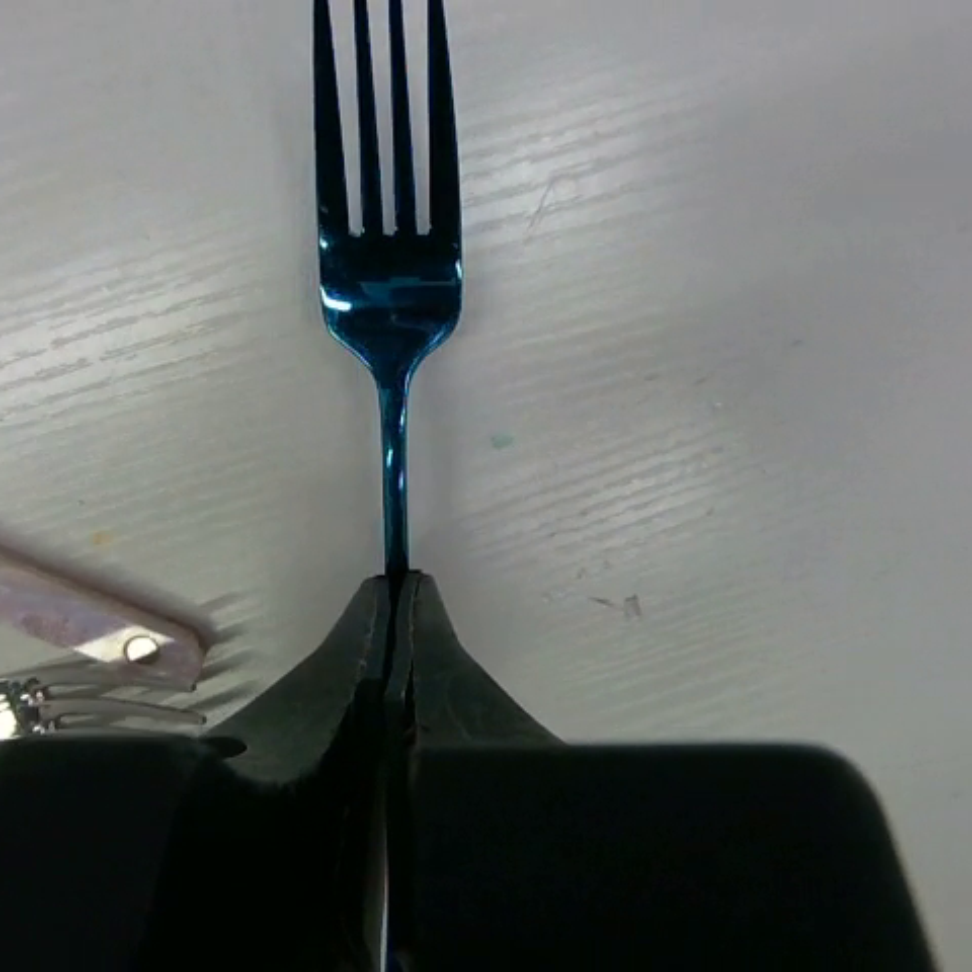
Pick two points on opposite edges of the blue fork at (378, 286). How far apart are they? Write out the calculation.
Actual size ≈ 2.4 cm
Edges: (318, 289), (462, 284)
Size in pixels = √((462 − 318)² + (289 − 284)²) = 144 px
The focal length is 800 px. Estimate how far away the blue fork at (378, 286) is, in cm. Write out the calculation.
Depth = focal length × actual size ÷ size in pixels = 800 × 2.4 ÷ 144 = 13.3 cm
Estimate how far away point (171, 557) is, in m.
0.157
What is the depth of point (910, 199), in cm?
14.9
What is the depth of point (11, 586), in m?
0.153
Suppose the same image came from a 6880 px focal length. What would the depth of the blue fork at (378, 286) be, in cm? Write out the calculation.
Depth = focal length × actual size ÷ size in pixels = 6880 × 2.4 ÷ 144 = 114.7 cm
